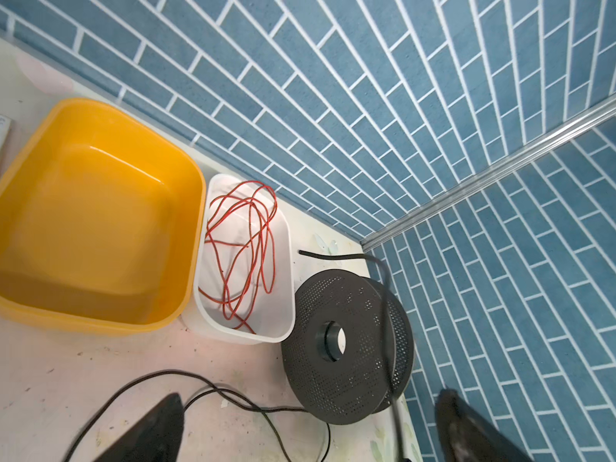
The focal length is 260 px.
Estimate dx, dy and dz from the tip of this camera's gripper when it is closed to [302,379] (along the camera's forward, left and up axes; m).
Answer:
(0.290, 0.007, -0.154)

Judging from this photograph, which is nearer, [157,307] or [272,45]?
[157,307]

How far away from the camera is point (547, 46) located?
1.648 feet

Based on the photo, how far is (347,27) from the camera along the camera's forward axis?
0.422 meters

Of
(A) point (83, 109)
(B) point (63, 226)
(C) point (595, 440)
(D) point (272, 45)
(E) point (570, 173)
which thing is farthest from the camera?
(E) point (570, 173)

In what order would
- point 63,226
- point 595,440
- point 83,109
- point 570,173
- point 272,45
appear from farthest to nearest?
point 570,173
point 595,440
point 272,45
point 83,109
point 63,226

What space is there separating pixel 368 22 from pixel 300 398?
1.778 ft

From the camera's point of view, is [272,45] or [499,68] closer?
[272,45]

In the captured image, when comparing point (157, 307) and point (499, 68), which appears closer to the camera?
point (157, 307)

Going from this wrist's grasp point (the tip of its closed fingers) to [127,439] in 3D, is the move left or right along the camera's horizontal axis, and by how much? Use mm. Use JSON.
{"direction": "left", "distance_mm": 47}

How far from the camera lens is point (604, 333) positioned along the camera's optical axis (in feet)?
1.693

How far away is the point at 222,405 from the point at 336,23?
0.529m

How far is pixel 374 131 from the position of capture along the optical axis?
583 mm

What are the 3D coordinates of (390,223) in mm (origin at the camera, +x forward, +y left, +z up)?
(897, -284, 16)

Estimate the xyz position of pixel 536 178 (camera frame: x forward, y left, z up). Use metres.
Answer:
(0.682, -0.589, 0.122)

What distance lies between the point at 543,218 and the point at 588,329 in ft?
0.812

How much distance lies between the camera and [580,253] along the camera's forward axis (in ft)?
1.904

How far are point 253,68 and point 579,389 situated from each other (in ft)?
2.800

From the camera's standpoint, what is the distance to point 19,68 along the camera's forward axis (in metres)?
0.334

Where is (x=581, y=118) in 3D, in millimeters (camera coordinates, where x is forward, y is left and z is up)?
(643, -650, 246)

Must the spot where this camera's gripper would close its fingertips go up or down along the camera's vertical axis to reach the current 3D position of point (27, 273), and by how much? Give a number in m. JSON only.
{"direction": "up", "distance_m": 0.021}

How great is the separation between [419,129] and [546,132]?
1.185 ft

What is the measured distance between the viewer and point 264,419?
0.347m

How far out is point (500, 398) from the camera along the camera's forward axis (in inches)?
22.98

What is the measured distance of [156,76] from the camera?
0.431m

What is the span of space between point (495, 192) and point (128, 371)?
88.7 cm

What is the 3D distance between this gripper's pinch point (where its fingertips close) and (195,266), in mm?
254
